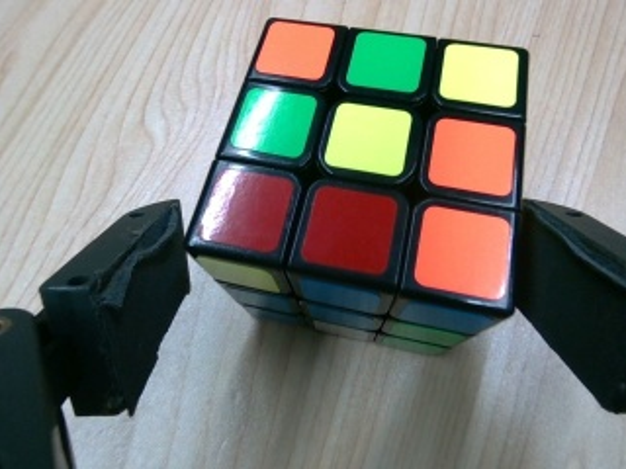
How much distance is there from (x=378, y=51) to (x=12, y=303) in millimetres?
130

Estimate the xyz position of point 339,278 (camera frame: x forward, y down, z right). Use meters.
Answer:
(0.070, 0.007, 0.004)

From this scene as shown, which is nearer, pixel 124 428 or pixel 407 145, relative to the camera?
pixel 407 145

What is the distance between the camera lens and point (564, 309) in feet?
0.258

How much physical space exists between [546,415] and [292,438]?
0.219ft

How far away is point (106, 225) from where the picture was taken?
14.1cm

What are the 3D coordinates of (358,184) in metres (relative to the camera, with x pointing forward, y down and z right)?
(0.075, -0.009, 0.008)

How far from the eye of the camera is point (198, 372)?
0.120 metres

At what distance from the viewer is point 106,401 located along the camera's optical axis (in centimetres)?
7.0

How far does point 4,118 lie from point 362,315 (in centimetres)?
15.9

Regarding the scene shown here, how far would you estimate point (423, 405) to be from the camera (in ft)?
0.367

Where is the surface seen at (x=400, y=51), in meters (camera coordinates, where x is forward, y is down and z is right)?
(0.084, -0.037, 0.017)

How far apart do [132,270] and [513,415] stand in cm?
10.0

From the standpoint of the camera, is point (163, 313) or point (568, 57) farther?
point (568, 57)

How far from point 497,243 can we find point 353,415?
0.217 feet

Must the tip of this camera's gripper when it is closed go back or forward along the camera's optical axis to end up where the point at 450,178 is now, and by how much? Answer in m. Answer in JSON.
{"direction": "back", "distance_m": 0.036}

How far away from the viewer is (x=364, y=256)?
0.071 meters

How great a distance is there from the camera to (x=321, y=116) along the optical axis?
8.0 cm

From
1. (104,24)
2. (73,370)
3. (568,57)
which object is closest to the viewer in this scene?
(73,370)

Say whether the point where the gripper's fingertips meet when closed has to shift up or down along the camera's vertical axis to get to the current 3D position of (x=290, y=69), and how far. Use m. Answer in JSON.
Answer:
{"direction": "up", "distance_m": 0.035}

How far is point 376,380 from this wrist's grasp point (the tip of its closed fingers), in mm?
38

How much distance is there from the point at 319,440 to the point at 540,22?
167mm

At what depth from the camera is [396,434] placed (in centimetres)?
11.0

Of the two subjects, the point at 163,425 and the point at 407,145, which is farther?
the point at 163,425

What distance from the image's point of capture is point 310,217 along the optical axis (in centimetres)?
7.4

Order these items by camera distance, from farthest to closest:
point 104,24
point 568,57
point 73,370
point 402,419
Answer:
point 104,24, point 568,57, point 402,419, point 73,370

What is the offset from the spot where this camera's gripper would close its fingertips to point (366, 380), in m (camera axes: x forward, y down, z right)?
(0.004, 0.038, 0.003)
